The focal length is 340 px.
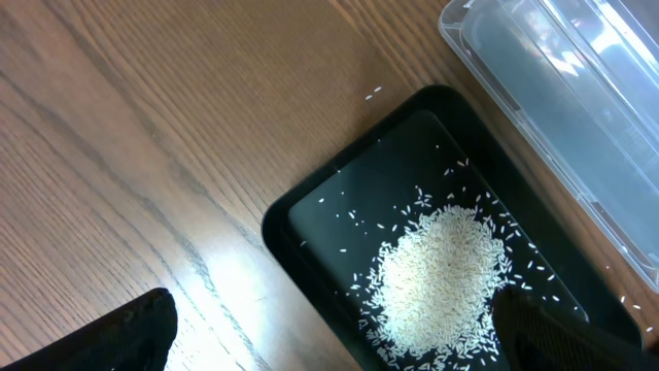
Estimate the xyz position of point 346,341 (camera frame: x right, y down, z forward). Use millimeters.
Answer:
(12, 129, 277)

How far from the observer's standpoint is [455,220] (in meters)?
0.288

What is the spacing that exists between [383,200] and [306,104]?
0.105 meters

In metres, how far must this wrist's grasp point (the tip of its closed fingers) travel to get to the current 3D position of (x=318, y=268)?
0.192

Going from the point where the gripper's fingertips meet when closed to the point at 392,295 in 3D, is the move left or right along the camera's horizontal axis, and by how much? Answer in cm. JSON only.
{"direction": "right", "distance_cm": 5.3}

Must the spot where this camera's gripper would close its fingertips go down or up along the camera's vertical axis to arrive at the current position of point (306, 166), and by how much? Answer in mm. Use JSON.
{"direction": "up", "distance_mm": 50}

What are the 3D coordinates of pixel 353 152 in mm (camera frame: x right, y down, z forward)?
(18, -29, 283)

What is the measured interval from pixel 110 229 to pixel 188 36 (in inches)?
6.97

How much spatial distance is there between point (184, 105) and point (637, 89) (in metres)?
0.397

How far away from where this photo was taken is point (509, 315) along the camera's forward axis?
85mm

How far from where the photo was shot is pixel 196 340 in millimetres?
281

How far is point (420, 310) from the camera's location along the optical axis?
0.934ft

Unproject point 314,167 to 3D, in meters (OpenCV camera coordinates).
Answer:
(-0.015, -0.016, 0.287)

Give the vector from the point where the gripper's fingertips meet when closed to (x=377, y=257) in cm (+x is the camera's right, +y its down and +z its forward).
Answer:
(3.9, 2.7, 18.9)

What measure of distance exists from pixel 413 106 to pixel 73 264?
0.317 m

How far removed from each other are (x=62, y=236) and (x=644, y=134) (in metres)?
0.512

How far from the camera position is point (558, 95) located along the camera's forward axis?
291 millimetres

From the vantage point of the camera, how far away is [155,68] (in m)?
0.284

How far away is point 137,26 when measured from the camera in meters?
0.284

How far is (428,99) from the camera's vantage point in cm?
28.5

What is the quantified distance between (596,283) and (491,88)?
190 mm

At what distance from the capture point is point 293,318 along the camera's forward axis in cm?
28.4
